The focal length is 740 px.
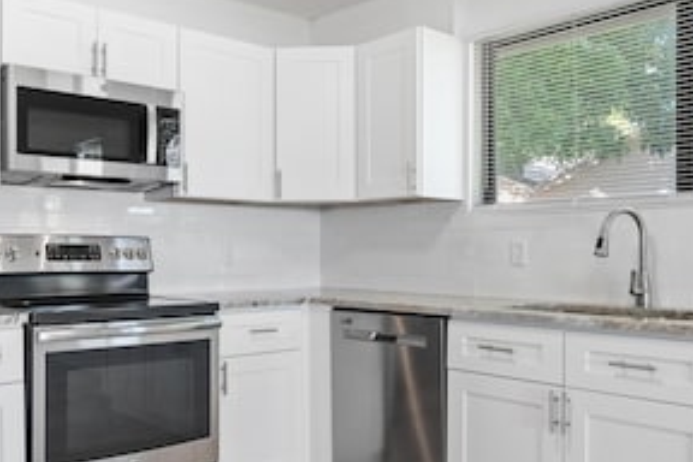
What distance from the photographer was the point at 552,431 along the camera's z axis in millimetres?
2544

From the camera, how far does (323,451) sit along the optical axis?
131 inches

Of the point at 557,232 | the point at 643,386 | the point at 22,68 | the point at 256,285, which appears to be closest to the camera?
the point at 643,386

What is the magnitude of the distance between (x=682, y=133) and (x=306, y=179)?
5.36 ft

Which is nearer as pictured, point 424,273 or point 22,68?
point 22,68

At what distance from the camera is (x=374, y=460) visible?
3118 mm

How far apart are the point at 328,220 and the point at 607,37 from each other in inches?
68.6

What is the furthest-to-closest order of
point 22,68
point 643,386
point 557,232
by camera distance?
point 557,232, point 22,68, point 643,386

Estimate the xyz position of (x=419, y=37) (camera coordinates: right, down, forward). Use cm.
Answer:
(32, -88, 347)

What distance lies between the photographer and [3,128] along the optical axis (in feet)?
9.04

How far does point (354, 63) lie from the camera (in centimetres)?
371

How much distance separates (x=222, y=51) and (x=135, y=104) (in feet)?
1.93

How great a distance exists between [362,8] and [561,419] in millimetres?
2503

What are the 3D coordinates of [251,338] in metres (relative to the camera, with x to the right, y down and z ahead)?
(-0.42, 0.46, 3.15)

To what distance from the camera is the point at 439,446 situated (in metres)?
2.89

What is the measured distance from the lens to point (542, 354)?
258 centimetres

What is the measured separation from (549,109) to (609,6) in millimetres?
484

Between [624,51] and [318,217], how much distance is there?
1.83 meters

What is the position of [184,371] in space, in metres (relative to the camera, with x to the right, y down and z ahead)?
(-0.65, 0.56, 2.89)

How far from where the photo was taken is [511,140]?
3571 mm

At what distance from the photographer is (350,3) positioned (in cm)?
411

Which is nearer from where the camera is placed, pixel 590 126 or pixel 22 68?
pixel 22 68

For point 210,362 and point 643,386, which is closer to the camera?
point 643,386
